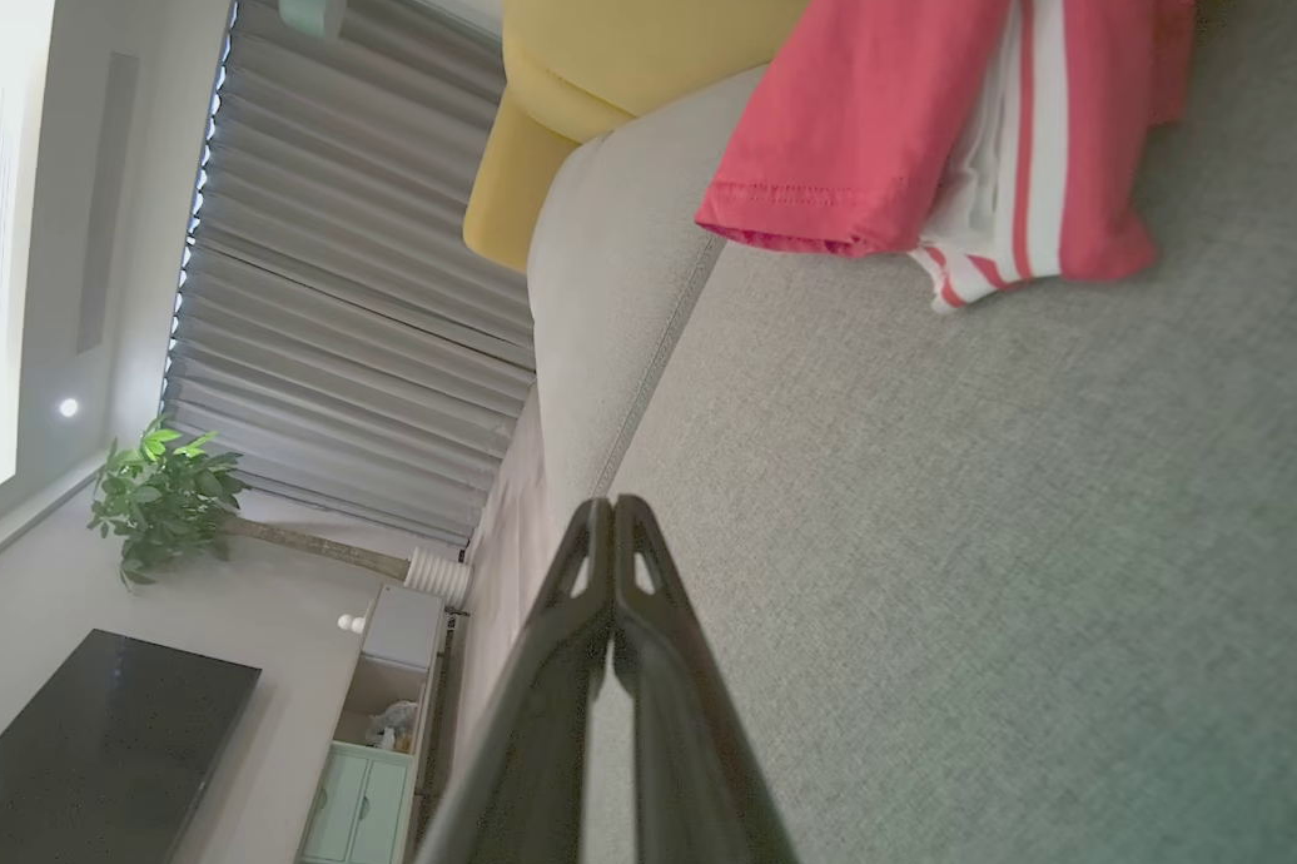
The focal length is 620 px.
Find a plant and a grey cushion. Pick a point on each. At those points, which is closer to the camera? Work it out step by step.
Plant: pixel (163, 488), depth ≈ 298.5 cm
Grey cushion: pixel (1032, 510), depth ≈ 14.0 cm
Comparison: 14.0 < 298.5
Answer: grey cushion
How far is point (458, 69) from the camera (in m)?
3.107
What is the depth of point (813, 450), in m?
0.217
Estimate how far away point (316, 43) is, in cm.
299.0
